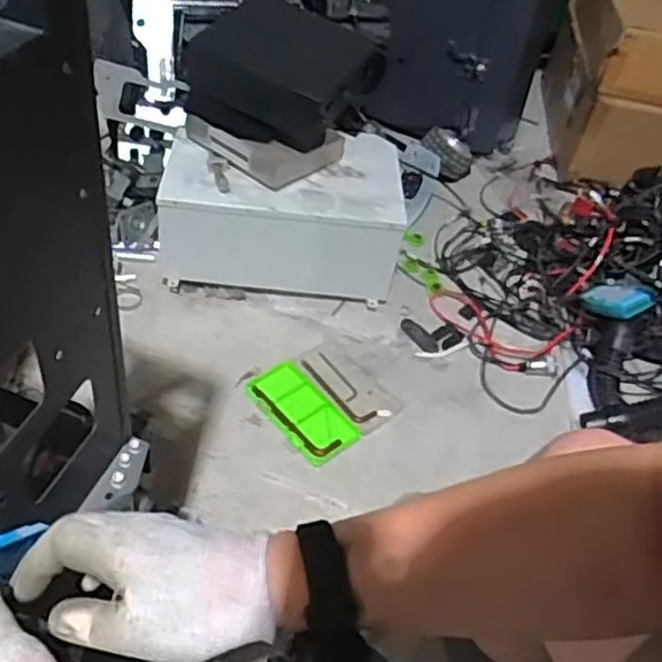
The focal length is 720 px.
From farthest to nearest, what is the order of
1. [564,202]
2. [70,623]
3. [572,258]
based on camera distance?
[564,202]
[572,258]
[70,623]

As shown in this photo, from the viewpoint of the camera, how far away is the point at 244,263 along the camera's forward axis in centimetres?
129.4

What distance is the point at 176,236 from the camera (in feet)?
4.067

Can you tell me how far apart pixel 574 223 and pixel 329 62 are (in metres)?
0.619

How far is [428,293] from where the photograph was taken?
1409mm

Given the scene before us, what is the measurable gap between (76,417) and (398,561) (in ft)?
1.150

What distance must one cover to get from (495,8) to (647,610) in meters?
1.401

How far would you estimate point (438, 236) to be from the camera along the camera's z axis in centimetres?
153.3

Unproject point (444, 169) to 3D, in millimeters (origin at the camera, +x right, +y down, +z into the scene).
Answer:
(250, -369, 1625)

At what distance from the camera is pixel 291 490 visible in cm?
107.9

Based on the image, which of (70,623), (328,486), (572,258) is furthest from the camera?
(572,258)

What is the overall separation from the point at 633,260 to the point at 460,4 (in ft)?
2.092

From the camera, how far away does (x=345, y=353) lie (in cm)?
128.6

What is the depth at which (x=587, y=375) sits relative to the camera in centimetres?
128.7

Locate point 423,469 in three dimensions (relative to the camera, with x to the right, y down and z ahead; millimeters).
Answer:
(135, 205, 1124)

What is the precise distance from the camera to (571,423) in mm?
1227

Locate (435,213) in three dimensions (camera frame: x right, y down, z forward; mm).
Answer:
(220, -260, 1567)

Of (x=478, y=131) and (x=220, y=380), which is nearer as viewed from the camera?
(x=220, y=380)

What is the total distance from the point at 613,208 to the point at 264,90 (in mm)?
784

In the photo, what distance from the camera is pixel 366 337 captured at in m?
1.320

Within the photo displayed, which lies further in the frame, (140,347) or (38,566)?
(140,347)

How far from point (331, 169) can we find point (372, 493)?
0.581 metres

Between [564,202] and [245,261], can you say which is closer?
[245,261]
